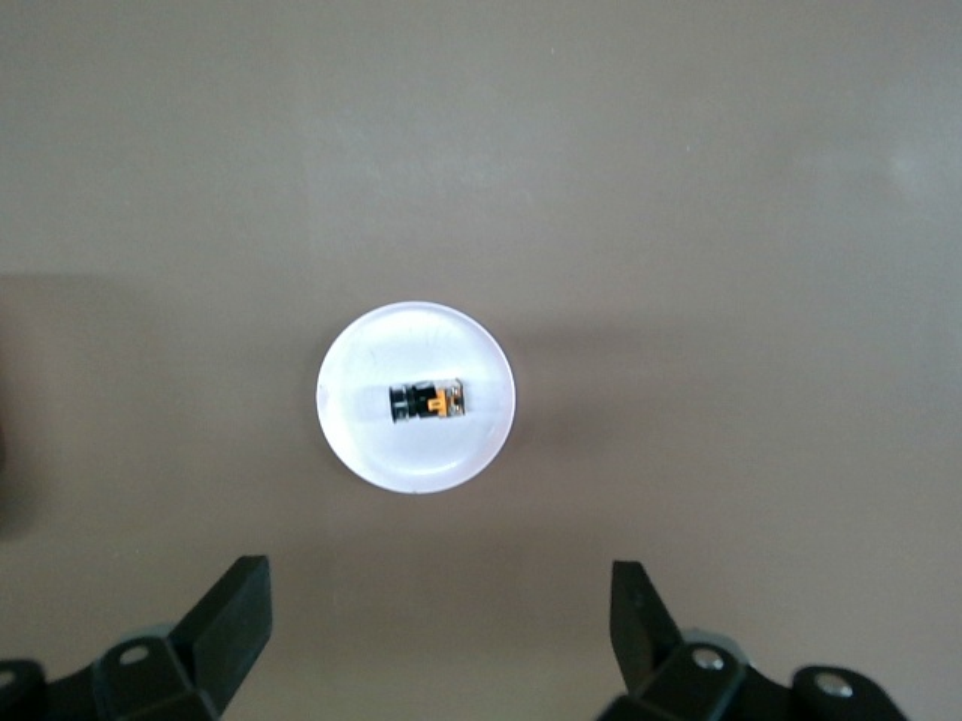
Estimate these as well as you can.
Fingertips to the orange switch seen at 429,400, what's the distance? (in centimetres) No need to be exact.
37 cm
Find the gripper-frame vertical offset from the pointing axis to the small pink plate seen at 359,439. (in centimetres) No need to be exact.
6 cm down
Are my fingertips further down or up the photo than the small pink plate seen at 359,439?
down
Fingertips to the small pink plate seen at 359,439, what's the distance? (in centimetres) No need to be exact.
42 cm
